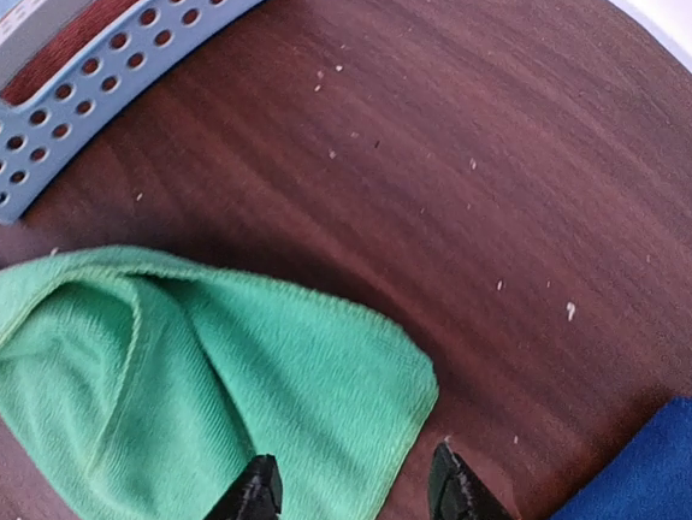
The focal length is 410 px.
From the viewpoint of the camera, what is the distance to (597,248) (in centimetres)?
14.4

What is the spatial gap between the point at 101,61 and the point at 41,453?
0.559ft

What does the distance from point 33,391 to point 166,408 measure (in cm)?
7.5

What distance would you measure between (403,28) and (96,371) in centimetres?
19.5

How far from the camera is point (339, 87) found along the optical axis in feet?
0.52

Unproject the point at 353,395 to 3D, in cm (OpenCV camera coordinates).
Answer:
(0.3, 4.8, 13.9)

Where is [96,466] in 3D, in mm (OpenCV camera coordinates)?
(-97, 80, 125)

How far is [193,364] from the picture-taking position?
13.2 centimetres

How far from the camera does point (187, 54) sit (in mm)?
166

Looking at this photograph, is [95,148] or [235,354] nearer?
[235,354]

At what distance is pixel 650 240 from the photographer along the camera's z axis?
0.14m

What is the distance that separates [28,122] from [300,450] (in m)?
0.16

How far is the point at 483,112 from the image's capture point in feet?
0.51

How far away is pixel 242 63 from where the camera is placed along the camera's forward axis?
0.16 metres

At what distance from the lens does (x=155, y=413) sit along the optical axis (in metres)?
0.13

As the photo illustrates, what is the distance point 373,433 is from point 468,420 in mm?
36

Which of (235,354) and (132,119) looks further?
(132,119)

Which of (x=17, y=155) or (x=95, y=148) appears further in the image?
(x=95, y=148)

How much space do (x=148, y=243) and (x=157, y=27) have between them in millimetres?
89

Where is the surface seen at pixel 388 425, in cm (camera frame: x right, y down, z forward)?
(1.5, 5.8, 13.6)

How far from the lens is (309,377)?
140mm
